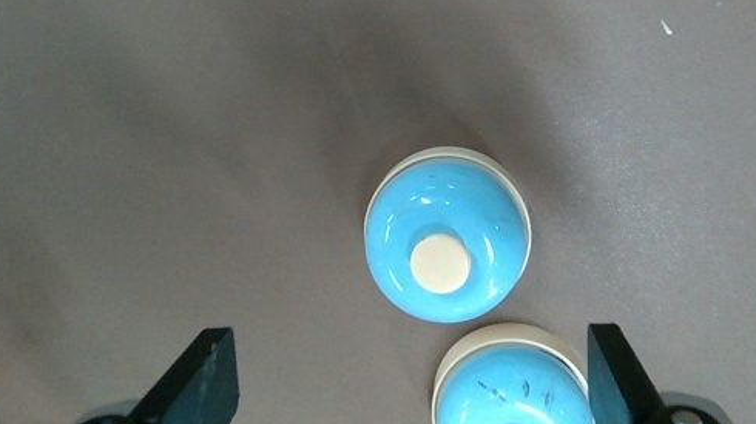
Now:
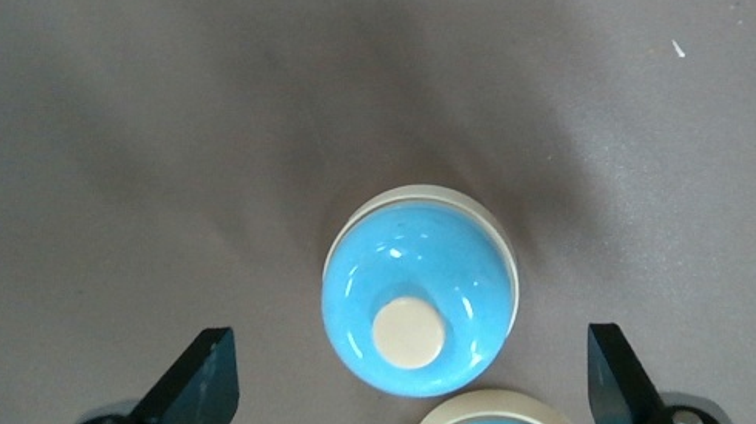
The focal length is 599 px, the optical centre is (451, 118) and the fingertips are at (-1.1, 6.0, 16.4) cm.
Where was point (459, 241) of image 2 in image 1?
[480, 191]
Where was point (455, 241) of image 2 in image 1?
[478, 191]
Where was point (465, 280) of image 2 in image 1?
[486, 223]
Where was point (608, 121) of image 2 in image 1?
[607, 90]
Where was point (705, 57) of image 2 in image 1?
[689, 35]
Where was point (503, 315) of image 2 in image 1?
[518, 254]
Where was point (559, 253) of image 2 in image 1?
[565, 204]
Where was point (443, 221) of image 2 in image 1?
[467, 174]
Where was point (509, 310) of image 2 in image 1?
[523, 250]
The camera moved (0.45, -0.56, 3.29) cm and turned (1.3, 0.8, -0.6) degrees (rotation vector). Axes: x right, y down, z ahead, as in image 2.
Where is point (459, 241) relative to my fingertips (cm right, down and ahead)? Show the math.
Same point in image 1: (480, 191)
Lens distortion: small
Corrected for the turn = (480, 191) rotated by (-1.3, -0.8, 0.6) degrees = (471, 205)
Shift in y = 205 - 241 = -36 px
Pixels from centre = 205 - 118 = 87 px
Depth = (focal length · move down - pixels from centre · move ahead) / shift = (599 · (-0.56) - 87 · 3.29) / (-36) = (-335.44 - 286.23) / (-36) = -621.67 / (-36) = 17.3 cm
Right of the camera = (x - centre x) · depth / focal length = (459 - 451) · 17.3 / 599 = 0.2 cm
Down from the camera = (y - centre y) · depth / focal length = (241 - 118) · 17.3 / 599 = 3.6 cm
Offset = (right, down, depth) - fingertips = (0.2, 3.6, 17.3) - (-1.1, 6.0, 16.4) = (1.3, -2.4, 0.9) cm
Is that point where the fingertips would close? no
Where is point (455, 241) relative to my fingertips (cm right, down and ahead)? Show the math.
Same point in image 1: (478, 191)
Lens distortion: small
Corrected for the turn = (478, 191) rotated by (-1.3, -0.8, 0.6) degrees = (469, 205)
Shift in y = 205 - 241 = -36 px
Pixels from centre = 205 - 118 = 87 px
Depth = (focal length · move down - pixels from centre · move ahead) / shift = (599 · (-0.56) - 87 · 3.29) / (-36) = (-335.44 - 286.23) / (-36) = -621.67 / (-36) = 17.3 cm
Right of the camera = (x - centre x) · depth / focal length = (455 - 451) · 17.3 / 599 = 0.1 cm
Down from the camera = (y - centre y) · depth / focal length = (241 - 118) · 17.3 / 599 = 3.6 cm
Offset = (right, down, depth) - fingertips = (0.1, 3.6, 17.3) - (-1.1, 6.0, 16.4) = (1.2, -2.4, 0.9) cm
Is that point where the fingertips would close? no
